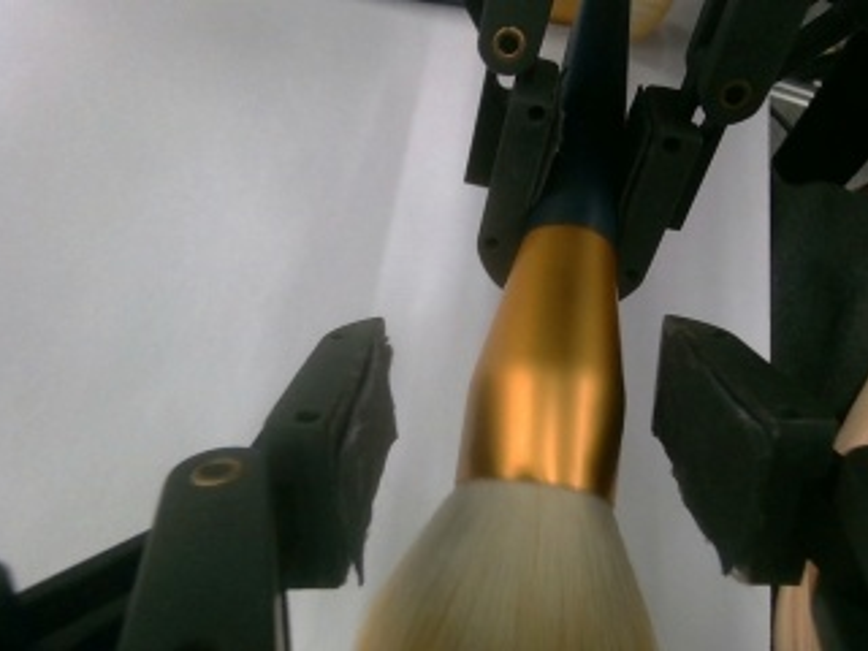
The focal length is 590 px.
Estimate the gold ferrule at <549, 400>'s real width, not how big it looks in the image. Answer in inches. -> 0.8 in
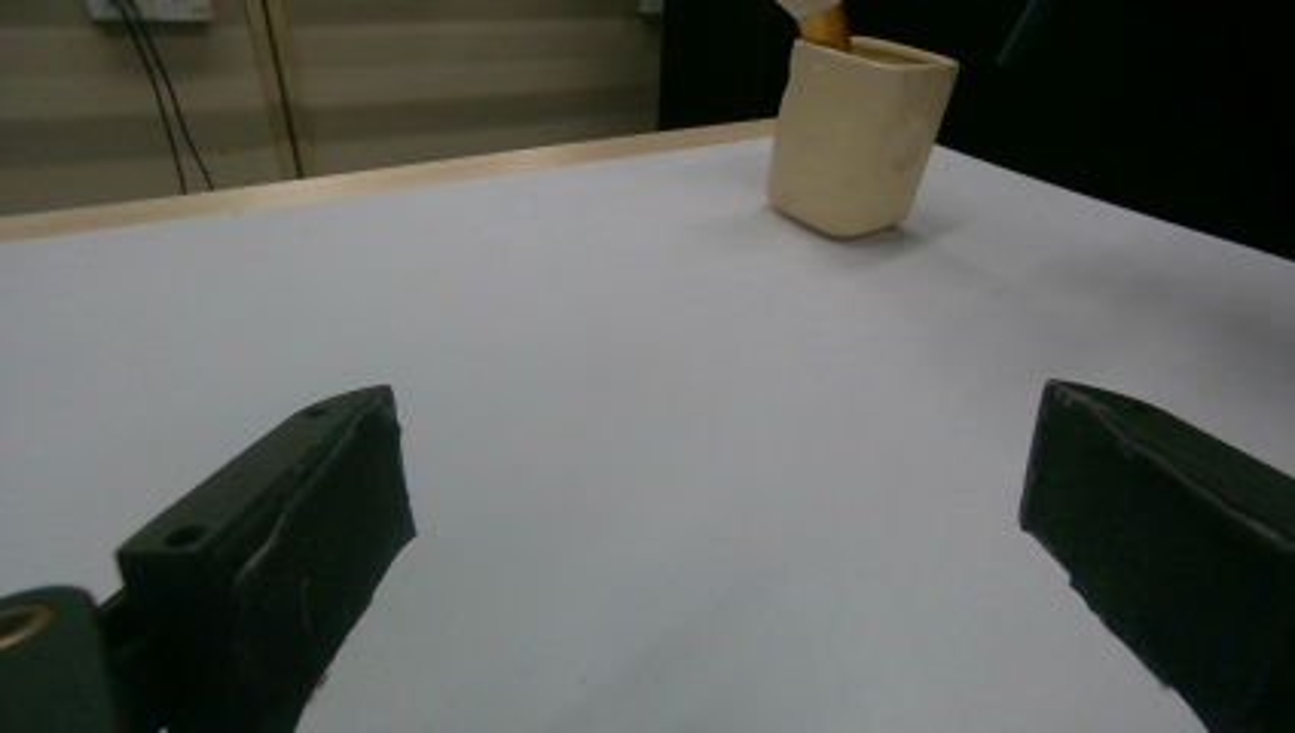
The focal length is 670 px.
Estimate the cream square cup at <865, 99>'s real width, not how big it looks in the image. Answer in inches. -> 3.7 in
